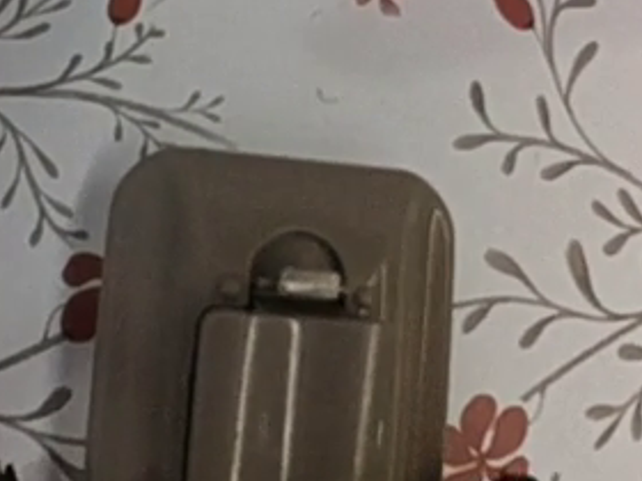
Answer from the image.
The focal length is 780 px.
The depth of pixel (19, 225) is 113 mm.
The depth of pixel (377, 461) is 96 mm.
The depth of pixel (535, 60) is 137 mm.
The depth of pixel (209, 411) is 91 mm.
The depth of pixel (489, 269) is 129 mm.
